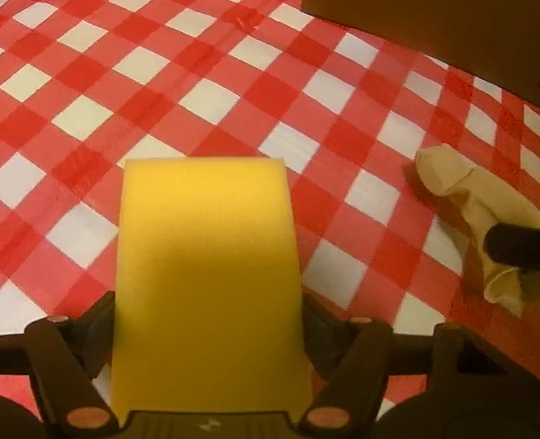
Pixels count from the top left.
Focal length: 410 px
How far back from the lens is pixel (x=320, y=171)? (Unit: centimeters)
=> Somewhere near 22.3 centimeters.
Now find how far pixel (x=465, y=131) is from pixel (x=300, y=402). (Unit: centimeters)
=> Approximately 22.1 centimeters.
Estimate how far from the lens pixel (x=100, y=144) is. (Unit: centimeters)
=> About 20.4 centimeters.
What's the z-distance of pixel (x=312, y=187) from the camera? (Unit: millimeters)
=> Estimated at 218 millimeters.
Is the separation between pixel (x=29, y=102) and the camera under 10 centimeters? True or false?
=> False.
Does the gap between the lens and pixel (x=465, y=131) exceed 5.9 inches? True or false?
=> True.
